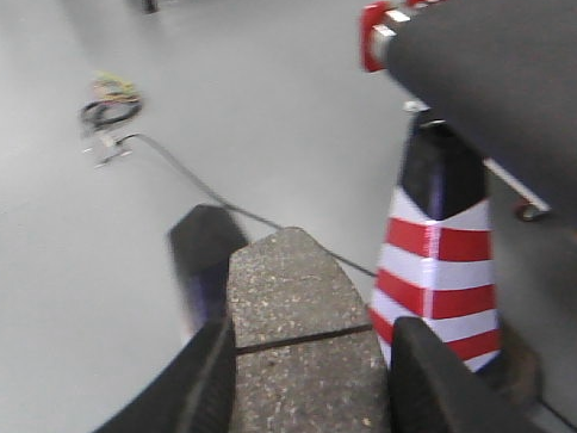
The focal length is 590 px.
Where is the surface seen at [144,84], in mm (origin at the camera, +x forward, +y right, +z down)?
(2173, -522, -483)

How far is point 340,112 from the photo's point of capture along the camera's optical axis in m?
1.913

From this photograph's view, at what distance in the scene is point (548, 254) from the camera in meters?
1.411

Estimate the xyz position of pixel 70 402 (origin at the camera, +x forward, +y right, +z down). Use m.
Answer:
(1.283, -0.461, 0.396)

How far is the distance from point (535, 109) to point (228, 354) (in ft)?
1.786

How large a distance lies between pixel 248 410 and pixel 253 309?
1.22 inches

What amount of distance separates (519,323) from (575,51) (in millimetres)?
803

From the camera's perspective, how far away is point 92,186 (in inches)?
70.40

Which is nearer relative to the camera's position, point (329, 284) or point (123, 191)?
point (329, 284)

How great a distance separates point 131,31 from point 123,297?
1.413m

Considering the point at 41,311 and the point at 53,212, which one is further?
the point at 53,212

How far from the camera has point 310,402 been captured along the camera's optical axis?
11.7 centimetres

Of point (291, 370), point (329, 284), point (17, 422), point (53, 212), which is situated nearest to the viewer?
point (291, 370)

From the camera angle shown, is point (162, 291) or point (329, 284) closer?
point (329, 284)

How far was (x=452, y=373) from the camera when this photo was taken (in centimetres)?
9.8

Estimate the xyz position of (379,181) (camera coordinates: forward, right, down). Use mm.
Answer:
(1663, 259, -99)

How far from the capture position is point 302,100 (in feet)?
6.518

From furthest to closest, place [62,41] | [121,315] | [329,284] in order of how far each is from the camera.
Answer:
1. [62,41]
2. [121,315]
3. [329,284]

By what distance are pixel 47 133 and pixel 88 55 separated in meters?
0.507

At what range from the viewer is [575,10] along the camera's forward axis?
685 mm

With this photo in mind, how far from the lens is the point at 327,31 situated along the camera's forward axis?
2293 millimetres

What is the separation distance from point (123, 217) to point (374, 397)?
1631mm

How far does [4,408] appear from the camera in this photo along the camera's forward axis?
4.238 ft
